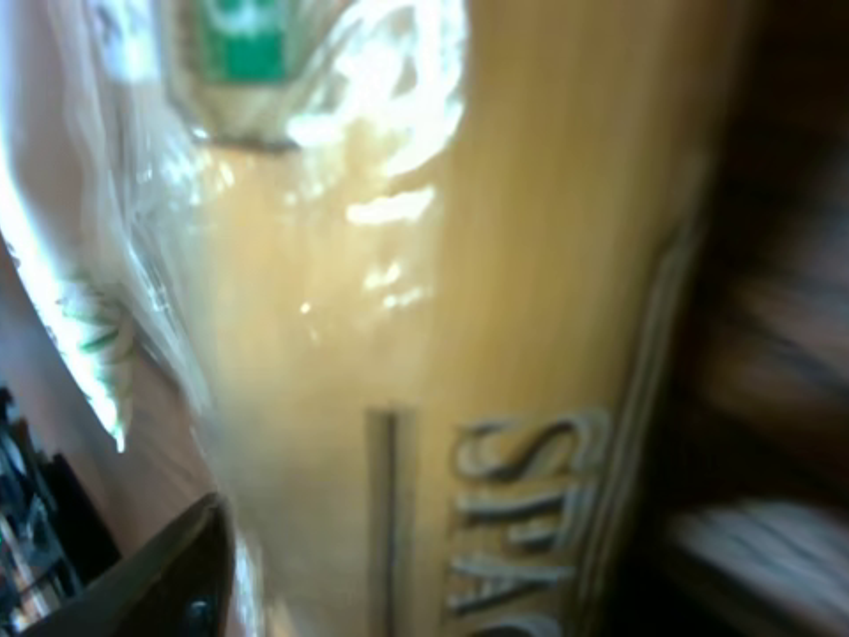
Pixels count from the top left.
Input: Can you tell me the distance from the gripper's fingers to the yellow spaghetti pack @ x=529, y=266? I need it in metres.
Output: 0.055 metres
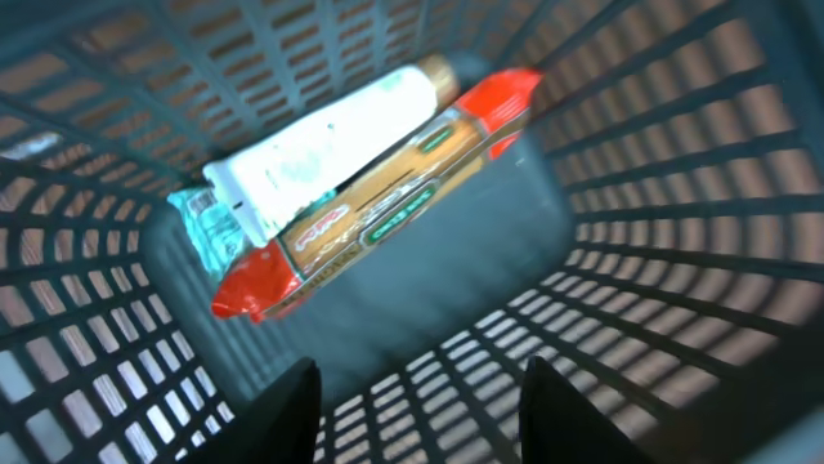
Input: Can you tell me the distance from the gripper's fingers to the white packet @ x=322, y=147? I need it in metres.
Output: 0.261 metres
